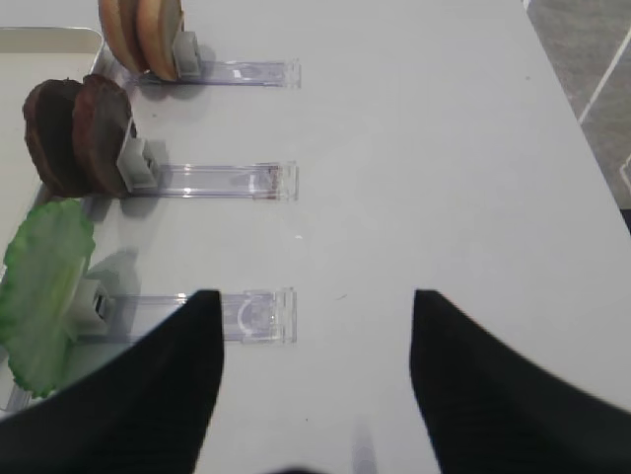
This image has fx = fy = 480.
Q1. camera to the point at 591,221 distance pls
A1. 39.6 cm

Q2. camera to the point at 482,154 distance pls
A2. 44.0 cm

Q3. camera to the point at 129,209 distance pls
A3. 39.8 cm

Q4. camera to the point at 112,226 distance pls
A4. 38.8 cm

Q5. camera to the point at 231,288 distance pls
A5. 35.6 cm

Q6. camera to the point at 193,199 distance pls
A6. 40.5 cm

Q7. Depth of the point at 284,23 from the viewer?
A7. 55.7 cm

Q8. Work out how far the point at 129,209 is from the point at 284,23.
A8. 29.5 cm

